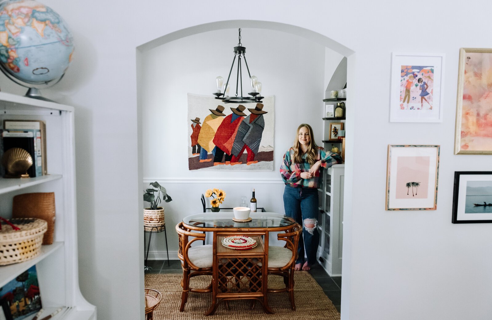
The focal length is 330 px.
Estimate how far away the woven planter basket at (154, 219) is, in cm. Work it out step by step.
Opposite edges: (158, 206), (158, 232)
Real span: about 28.8 cm
Apparent span = 232 - 206 = 26 px
Distance from the camera = focal length * real span / apparent span = 330 * 28.8 / 26 = 365.5 cm
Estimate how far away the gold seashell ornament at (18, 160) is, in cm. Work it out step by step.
Opposite edges: (1, 162), (32, 162)
Real span: about 12.9 cm
Apparent span = 32 - 1 = 31 px
Distance from the camera = focal length * real span / apparent span = 330 * 12.9 / 31 = 137.3 cm
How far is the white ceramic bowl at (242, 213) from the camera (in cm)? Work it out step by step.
Opposite edges: (233, 211), (250, 211)
Real span: about 15.3 cm
Apparent span = 250 - 233 = 17 px
Distance from the camera = focal length * real span / apparent span = 330 * 15.3 / 17 = 297.0 cm
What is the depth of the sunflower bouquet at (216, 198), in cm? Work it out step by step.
Opposite edges: (215, 188), (215, 212)
Real span: about 27.4 cm
Apparent span = 212 - 188 = 24 px
Distance from the camera = focal length * real span / apparent span = 330 * 27.4 / 24 = 376.8 cm
